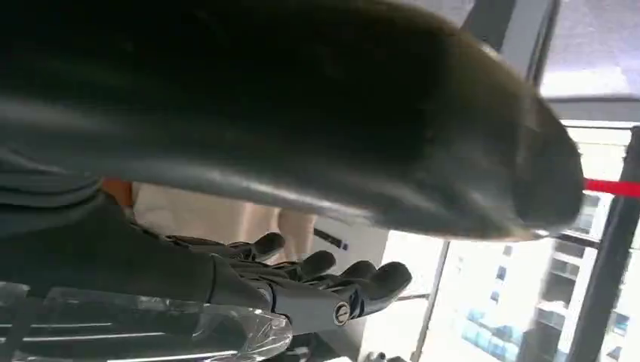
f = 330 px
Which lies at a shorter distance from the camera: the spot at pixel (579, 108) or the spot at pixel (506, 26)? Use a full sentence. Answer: From the camera's viewpoint, the closer of the spot at pixel (579, 108) and the spot at pixel (506, 26) is the spot at pixel (506, 26).
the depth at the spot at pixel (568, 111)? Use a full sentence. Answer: The camera's distance to the spot at pixel (568, 111) comes out to 2.67 m.
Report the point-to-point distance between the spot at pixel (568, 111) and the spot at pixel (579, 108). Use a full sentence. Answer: As the crow flies, the spot at pixel (568, 111) to the spot at pixel (579, 108) is 0.07 m.
